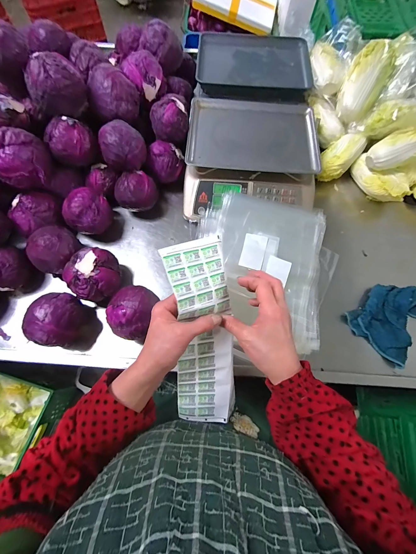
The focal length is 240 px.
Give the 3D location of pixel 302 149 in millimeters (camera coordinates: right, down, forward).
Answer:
(238, -320, 608)

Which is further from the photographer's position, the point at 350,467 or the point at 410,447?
the point at 410,447

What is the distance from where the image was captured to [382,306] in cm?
57.3

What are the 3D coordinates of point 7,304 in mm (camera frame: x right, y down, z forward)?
(-471, 64, 568)

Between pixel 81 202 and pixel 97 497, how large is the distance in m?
0.54

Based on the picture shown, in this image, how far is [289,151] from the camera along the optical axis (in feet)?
2.00

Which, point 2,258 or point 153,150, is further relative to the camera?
point 153,150

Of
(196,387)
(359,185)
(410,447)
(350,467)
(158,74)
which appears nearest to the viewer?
(350,467)

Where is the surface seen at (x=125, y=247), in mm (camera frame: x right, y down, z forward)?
(-217, -77, 637)

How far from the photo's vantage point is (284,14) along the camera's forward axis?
1.51m

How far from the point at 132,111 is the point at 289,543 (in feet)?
2.55

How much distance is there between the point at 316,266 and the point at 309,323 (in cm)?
14.0

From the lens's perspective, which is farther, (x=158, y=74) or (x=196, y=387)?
(x=158, y=74)

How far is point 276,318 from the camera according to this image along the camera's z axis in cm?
29.3

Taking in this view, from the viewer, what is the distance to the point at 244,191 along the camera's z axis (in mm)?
626

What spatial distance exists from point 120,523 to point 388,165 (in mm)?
852

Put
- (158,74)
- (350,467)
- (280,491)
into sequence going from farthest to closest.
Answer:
(158,74), (350,467), (280,491)

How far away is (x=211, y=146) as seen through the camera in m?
0.62

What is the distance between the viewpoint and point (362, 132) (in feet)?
2.19

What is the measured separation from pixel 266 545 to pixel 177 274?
0.26m

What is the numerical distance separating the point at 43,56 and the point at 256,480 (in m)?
0.79

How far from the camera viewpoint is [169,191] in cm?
69.0

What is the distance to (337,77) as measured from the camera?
678mm
